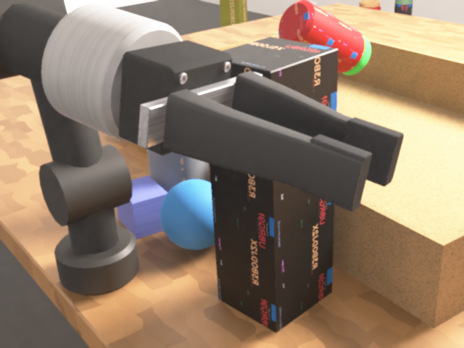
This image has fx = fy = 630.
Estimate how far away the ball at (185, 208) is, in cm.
58.3
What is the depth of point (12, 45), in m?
0.349
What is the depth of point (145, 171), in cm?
77.6
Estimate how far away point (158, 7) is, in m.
5.243
